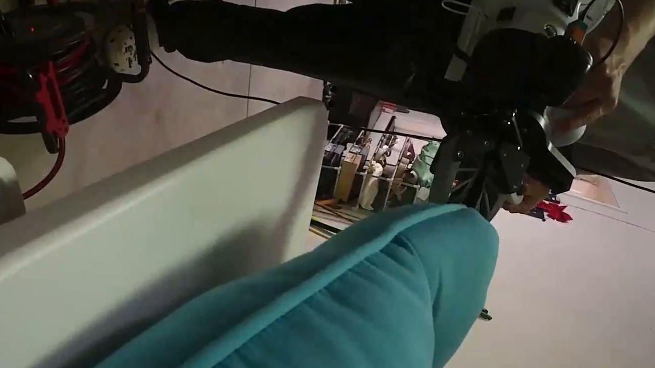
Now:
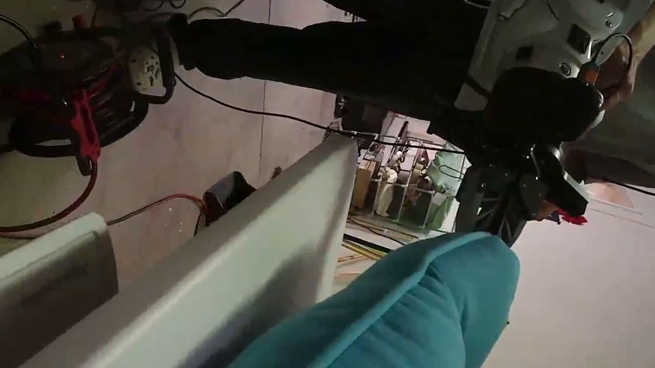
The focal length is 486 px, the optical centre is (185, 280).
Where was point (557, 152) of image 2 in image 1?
[541, 120]
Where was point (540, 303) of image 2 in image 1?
[523, 299]
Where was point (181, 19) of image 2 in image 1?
[162, 0]
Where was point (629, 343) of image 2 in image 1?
[612, 341]
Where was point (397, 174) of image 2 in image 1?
[382, 168]
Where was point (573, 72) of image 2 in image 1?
[559, 33]
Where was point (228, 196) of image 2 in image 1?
hidden
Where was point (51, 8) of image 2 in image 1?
out of view
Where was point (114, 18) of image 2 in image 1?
out of view
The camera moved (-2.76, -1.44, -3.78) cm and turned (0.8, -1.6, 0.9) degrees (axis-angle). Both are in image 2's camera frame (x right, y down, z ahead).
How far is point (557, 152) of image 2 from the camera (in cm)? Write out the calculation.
Match in image 1: (541, 120)
Lens distortion: too large to triangulate
Depth by eye: about 34.2 cm
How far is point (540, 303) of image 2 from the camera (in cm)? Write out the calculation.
Match in image 1: (523, 299)
Lens distortion: too large to triangulate
Depth by eye: about 247.4 cm
